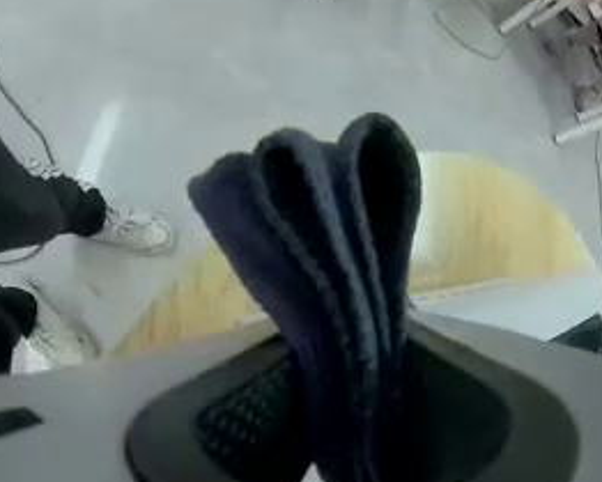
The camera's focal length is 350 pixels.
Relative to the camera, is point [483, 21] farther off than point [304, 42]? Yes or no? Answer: Yes
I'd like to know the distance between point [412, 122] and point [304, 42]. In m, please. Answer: 0.51 m
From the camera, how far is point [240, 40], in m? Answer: 0.95 m
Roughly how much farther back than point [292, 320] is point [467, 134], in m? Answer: 1.24 m
